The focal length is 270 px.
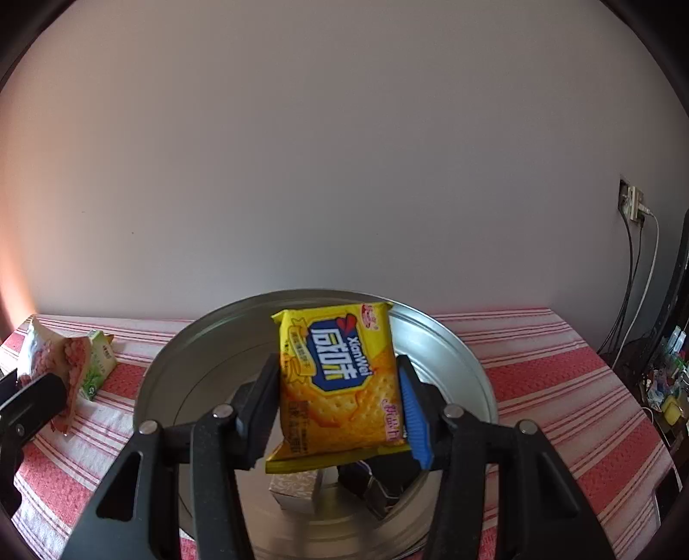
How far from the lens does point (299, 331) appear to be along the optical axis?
10.7 cm

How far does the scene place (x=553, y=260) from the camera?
0.332 meters

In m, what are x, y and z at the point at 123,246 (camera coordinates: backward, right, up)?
(-0.289, -0.311, 0.071)

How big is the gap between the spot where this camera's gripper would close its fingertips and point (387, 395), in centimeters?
4.3

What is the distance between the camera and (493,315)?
0.350 meters

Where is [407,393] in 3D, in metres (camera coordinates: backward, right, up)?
(-0.088, 0.026, -0.035)

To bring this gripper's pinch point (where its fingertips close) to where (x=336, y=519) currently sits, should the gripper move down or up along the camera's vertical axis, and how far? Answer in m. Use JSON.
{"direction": "down", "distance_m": 0.110}

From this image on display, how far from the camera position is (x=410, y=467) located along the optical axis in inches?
4.42

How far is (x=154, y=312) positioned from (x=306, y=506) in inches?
14.20

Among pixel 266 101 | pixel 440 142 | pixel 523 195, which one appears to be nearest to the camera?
pixel 266 101

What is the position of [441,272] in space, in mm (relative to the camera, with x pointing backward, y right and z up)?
(-332, 141, 30)

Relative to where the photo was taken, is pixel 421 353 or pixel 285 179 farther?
pixel 285 179

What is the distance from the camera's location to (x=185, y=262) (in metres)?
0.308

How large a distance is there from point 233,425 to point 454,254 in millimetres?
327

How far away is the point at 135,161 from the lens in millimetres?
237

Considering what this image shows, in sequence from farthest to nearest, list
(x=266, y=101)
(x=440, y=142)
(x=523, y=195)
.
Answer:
(x=523, y=195) > (x=440, y=142) > (x=266, y=101)

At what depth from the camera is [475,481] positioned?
0.145 feet

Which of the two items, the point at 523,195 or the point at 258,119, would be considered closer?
the point at 258,119

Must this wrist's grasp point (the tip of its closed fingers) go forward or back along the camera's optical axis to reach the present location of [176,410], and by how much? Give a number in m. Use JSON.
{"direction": "forward", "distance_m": 0.047}

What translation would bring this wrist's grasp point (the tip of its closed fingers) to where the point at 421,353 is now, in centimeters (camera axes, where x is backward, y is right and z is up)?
(-11.3, 8.2, -2.0)

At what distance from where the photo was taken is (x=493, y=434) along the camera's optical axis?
6.5 cm

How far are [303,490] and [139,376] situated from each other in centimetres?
23.9

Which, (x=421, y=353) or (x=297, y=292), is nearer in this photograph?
(x=421, y=353)

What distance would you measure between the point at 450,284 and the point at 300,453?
31.9 centimetres

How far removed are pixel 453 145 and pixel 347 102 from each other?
0.432 feet

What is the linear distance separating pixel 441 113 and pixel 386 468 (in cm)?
33.7

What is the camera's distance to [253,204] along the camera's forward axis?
28.1 centimetres
